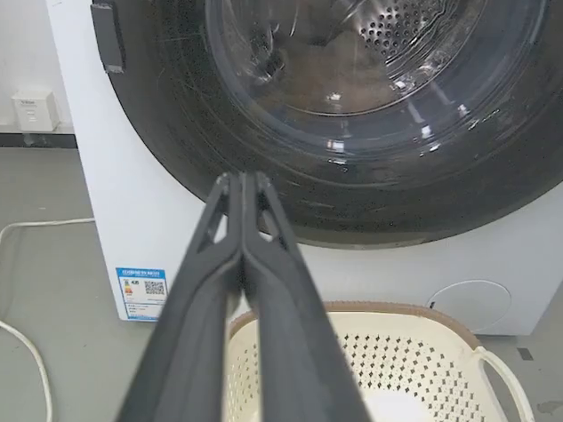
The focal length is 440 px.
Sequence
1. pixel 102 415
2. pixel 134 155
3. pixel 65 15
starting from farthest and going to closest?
pixel 102 415, pixel 134 155, pixel 65 15

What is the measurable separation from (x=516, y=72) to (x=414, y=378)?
1.309ft

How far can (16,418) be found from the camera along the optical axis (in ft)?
1.892

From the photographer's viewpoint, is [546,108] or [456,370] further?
[456,370]

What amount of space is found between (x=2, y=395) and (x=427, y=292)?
1.978 feet

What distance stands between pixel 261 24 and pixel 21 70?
84.3 cm

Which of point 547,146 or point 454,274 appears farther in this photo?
point 454,274

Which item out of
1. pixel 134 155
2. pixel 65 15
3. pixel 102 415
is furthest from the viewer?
pixel 102 415

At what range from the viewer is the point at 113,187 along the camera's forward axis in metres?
0.509

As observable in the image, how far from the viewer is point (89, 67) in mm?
410

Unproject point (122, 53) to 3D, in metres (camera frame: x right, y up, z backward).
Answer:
(-0.144, 0.142, -0.370)

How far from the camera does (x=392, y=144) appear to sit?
47.6cm

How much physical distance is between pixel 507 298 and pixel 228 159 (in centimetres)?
43.9

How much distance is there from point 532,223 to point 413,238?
0.536ft

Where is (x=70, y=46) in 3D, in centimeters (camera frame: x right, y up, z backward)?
(-20.8, 16.2, -39.8)

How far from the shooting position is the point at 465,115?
445 mm

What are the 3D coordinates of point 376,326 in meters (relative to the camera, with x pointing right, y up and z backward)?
(0.117, -0.142, -0.568)

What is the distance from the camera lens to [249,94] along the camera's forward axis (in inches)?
18.11

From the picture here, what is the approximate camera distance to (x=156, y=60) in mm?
388

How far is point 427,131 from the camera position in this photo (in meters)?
0.464

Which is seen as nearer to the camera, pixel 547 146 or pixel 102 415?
pixel 547 146

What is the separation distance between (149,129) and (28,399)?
43.8 centimetres

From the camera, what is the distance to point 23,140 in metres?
1.106
